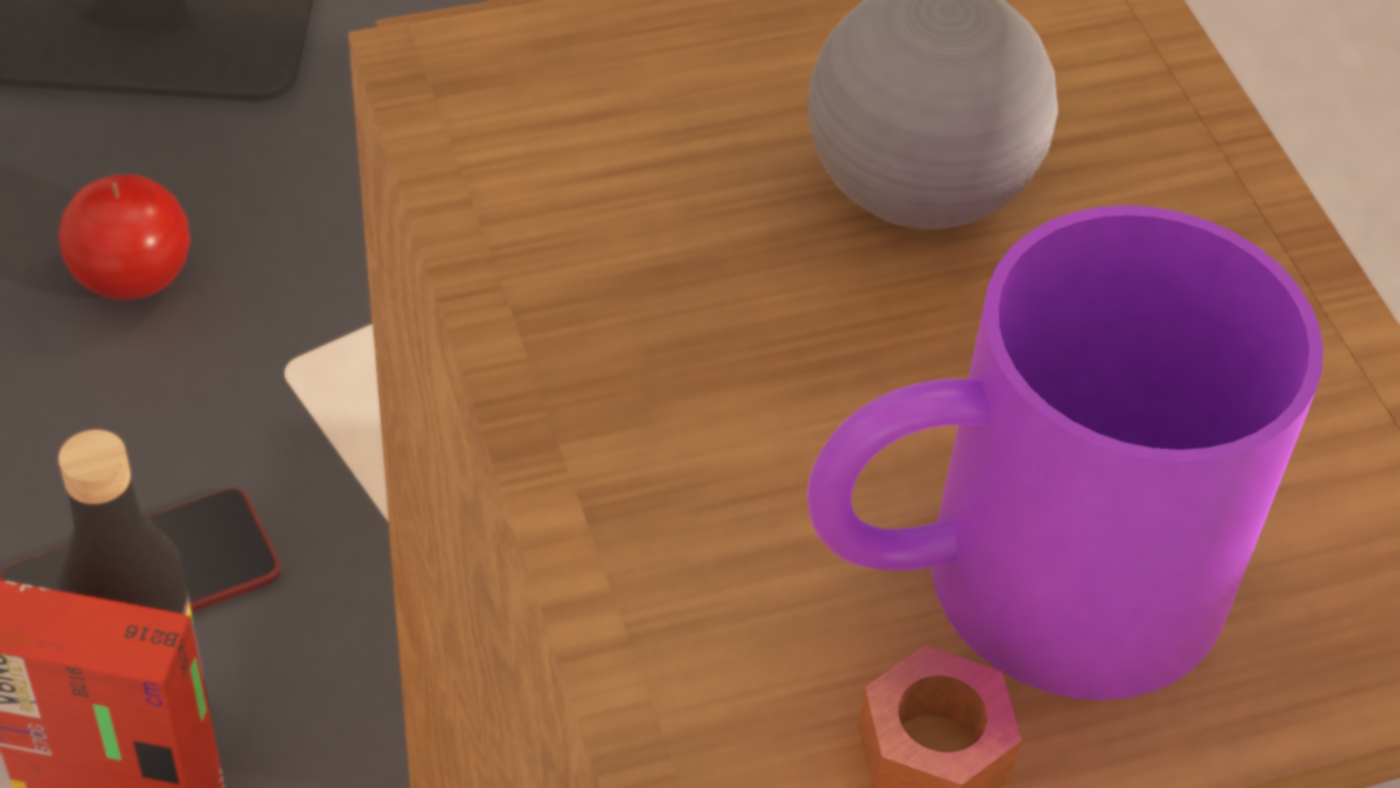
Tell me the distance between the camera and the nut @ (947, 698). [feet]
1.8 feet.

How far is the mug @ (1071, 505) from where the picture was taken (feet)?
1.7 feet.

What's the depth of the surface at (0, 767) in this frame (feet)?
7.1 feet.

